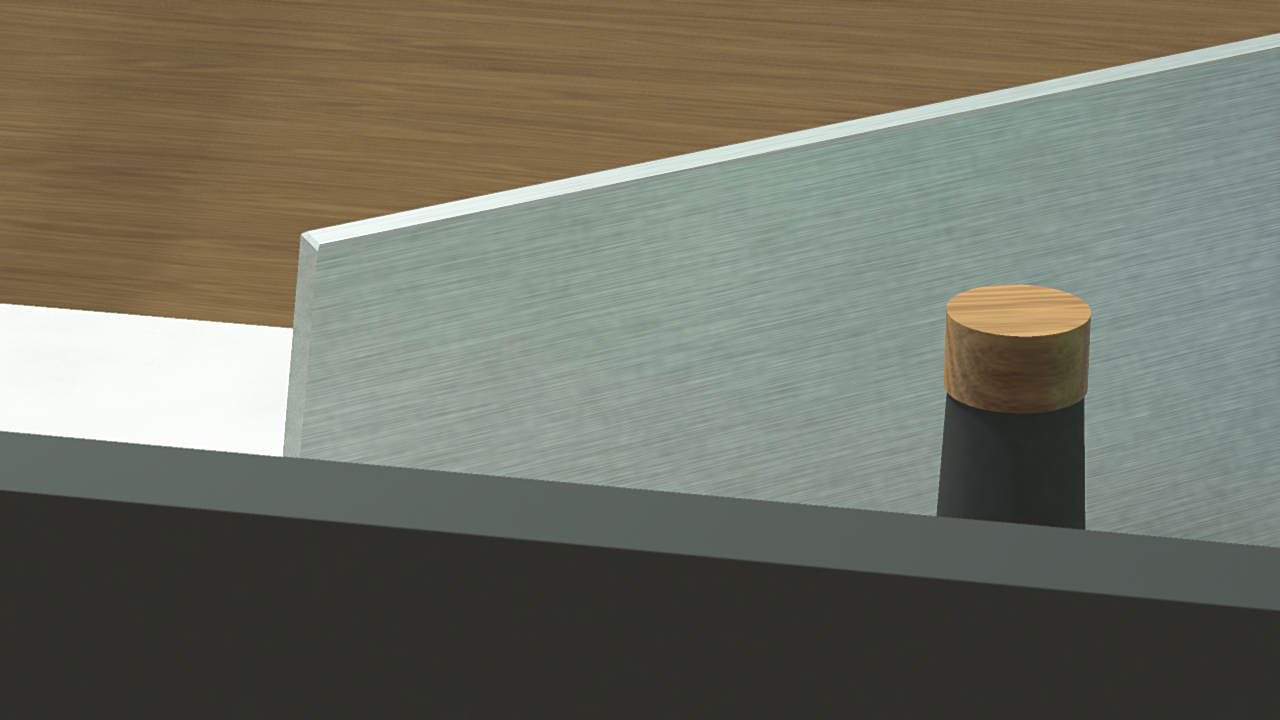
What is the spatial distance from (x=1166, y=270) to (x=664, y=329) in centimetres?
15.8

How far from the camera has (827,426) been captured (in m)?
1.132

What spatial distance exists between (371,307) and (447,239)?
0.023 m

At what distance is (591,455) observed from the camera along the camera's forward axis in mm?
1092

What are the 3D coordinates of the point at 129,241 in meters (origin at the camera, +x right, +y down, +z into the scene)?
(-0.415, -0.096, 3.668)

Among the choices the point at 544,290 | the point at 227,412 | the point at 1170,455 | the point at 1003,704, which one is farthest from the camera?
the point at 227,412

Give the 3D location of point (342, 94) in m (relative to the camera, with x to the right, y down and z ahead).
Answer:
(-0.265, -0.237, 4.023)

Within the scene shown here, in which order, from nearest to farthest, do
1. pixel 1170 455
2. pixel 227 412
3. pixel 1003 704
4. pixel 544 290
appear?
pixel 1003 704, pixel 544 290, pixel 1170 455, pixel 227 412

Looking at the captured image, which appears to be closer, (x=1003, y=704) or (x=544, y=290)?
(x=1003, y=704)

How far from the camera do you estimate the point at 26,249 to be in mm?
3650

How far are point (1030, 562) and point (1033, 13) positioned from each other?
3692 millimetres

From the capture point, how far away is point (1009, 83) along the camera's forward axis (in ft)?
13.320

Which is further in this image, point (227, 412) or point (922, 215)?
point (227, 412)

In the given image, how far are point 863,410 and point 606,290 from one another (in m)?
0.099

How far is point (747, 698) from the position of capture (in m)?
0.604

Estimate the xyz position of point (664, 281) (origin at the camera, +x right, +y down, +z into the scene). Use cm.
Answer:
(0.6, -1.9, 107.5)

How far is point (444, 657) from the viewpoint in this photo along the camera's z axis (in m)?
0.612

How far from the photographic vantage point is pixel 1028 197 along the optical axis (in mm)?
1129

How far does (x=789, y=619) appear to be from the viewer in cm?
59.8

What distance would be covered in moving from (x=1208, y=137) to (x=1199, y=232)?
1.15 inches

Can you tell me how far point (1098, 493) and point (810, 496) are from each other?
99mm

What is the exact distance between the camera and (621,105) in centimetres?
399.8

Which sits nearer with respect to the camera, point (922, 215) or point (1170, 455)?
point (922, 215)
